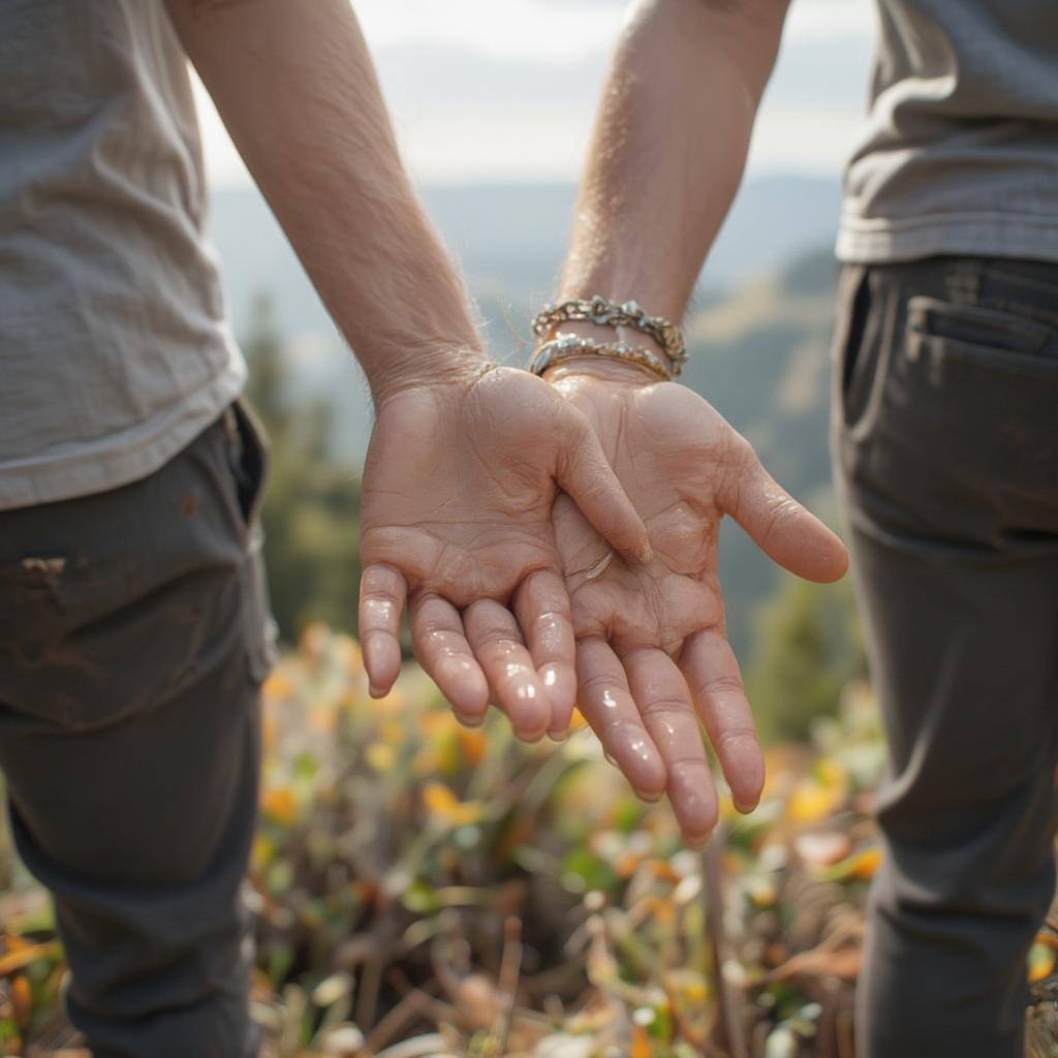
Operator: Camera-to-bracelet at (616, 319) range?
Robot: around 0.745 metres
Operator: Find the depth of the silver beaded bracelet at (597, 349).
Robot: around 0.739 metres
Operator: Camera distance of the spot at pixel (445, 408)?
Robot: around 0.686 metres
